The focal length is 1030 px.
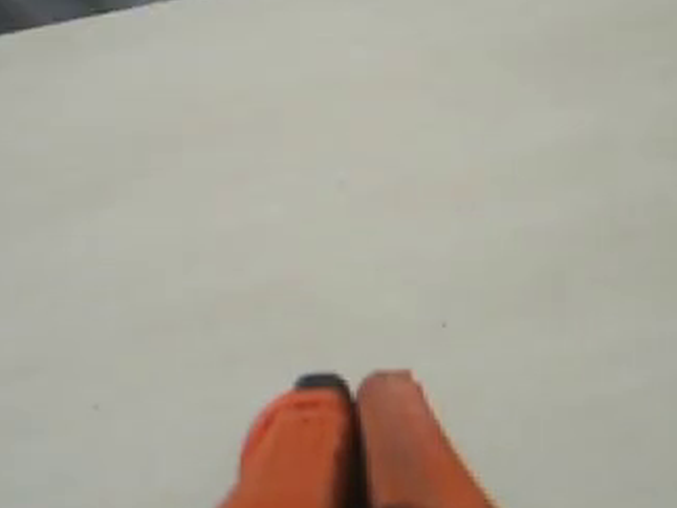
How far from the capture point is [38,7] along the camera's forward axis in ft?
3.037

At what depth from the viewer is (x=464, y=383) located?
35.9 cm

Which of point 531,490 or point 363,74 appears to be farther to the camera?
point 363,74

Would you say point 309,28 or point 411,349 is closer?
point 411,349

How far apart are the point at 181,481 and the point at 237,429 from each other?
0.026m

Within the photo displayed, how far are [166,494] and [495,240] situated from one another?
164 millimetres

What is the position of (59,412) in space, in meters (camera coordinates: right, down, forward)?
(-0.101, 0.057, 0.383)

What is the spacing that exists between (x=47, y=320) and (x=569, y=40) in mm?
303

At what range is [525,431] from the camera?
1.111 feet

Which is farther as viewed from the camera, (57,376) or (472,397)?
(57,376)

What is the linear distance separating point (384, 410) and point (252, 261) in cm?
33.1

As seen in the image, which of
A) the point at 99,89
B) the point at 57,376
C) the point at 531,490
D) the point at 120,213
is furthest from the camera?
the point at 99,89

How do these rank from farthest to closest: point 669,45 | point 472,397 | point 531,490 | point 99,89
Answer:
point 99,89, point 669,45, point 472,397, point 531,490

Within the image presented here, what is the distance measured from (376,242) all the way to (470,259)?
0.138 ft

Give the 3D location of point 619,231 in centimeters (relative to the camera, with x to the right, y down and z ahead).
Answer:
(11.1, -0.9, 41.0)

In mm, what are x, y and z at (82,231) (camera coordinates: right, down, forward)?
(-117, -10, 473)

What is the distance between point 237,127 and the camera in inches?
20.74

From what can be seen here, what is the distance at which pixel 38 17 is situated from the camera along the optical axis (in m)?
0.935

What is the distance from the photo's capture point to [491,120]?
0.492 meters

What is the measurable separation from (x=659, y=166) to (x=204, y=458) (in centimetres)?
22.8

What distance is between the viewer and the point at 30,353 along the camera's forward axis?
41.1 centimetres

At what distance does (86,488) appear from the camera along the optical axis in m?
0.352

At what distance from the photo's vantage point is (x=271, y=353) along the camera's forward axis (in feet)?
1.271
